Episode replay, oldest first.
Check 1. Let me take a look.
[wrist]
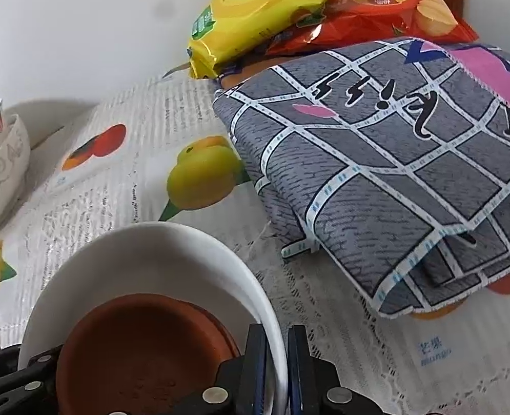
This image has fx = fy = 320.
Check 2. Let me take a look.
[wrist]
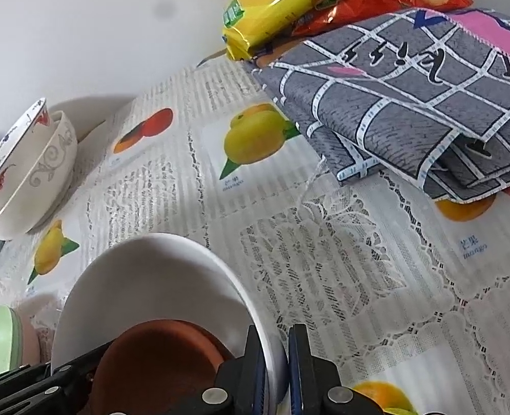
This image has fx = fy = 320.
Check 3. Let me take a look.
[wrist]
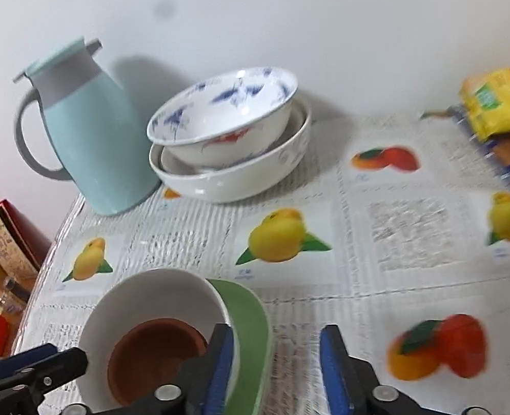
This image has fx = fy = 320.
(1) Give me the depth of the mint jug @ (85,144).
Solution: 34.5 cm
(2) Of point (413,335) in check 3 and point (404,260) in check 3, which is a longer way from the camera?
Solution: point (404,260) in check 3
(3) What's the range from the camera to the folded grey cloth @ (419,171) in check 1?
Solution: 14.1 cm
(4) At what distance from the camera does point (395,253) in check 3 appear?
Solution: 26.0 cm
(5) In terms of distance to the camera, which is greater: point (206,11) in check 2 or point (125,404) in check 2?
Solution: point (206,11) in check 2
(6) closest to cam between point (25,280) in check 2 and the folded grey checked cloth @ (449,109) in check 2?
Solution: the folded grey checked cloth @ (449,109) in check 2
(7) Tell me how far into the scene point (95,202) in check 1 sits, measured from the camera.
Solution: 24.2 cm
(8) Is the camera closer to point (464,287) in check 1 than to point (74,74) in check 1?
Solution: yes
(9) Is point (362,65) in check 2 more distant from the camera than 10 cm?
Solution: yes
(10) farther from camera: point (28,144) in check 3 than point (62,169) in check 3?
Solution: yes
